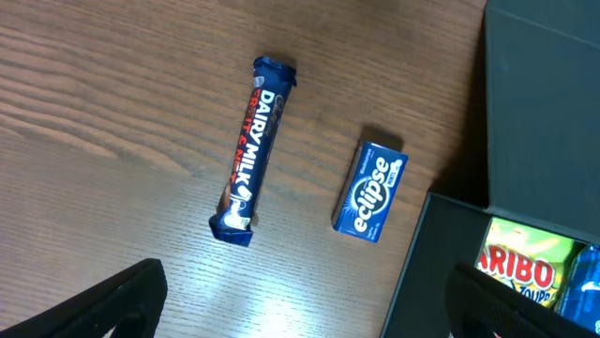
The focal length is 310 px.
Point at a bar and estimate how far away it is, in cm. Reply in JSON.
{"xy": [248, 149], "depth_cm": 22.9}
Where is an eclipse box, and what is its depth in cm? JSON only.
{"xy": [370, 191], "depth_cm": 24.4}
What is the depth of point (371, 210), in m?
0.246
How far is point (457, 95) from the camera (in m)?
0.265
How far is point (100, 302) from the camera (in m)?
0.068
